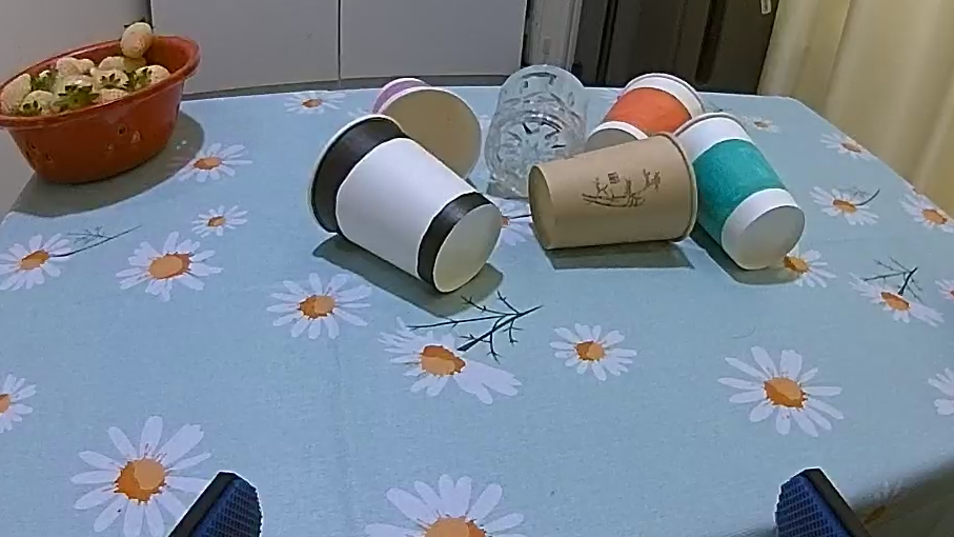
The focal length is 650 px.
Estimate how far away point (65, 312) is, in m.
0.30
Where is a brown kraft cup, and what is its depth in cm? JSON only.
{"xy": [622, 195], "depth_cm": 36.9}
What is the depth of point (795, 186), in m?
0.52
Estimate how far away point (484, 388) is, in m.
0.30
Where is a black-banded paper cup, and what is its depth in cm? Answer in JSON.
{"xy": [382, 195], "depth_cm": 33.1}
